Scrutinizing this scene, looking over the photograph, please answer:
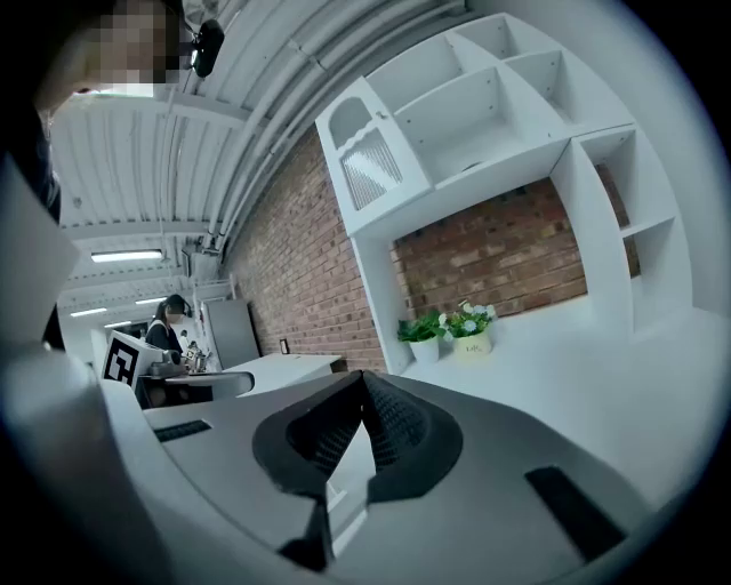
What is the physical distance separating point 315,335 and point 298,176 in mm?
1293

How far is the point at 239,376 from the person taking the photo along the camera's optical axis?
159 millimetres

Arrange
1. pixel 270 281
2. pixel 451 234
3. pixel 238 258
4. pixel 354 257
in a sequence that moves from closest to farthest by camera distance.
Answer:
pixel 451 234, pixel 354 257, pixel 270 281, pixel 238 258

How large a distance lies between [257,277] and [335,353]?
55.20 inches

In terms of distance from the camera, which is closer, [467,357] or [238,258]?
[467,357]

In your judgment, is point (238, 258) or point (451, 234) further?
point (238, 258)

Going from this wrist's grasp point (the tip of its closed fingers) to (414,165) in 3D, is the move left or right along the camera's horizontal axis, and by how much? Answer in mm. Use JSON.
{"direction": "right", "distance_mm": 142}

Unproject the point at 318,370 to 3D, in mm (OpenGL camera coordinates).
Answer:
(-273, -474, -936)

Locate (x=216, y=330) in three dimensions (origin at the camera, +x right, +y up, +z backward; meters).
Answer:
(-1.757, -0.485, -1.645)

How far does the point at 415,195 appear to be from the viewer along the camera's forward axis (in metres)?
0.418

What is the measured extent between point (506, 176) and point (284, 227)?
152.3 centimetres

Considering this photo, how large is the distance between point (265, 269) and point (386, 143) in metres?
1.702

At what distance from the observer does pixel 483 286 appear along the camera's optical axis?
23.89 inches

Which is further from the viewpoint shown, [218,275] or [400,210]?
[218,275]

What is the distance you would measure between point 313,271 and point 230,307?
1.542m

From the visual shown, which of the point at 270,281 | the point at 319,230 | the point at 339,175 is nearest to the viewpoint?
the point at 339,175

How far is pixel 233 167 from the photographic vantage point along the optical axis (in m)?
1.166

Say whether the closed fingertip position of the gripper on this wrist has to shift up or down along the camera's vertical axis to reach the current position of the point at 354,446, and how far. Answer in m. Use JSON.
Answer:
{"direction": "down", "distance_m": 0.263}

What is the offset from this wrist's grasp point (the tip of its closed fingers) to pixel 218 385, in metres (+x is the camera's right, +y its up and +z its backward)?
(-0.150, -0.050, -0.032)

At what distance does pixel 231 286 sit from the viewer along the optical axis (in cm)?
246.2

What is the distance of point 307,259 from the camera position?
1229mm

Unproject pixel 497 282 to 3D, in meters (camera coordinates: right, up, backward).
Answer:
(0.516, 0.028, -0.574)

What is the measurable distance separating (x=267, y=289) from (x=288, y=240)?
0.658 metres

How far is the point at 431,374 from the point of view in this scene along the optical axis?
49.6 centimetres

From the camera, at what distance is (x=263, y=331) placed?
1937mm

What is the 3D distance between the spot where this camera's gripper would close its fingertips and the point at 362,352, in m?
0.966

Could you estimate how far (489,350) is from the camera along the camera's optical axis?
480 millimetres
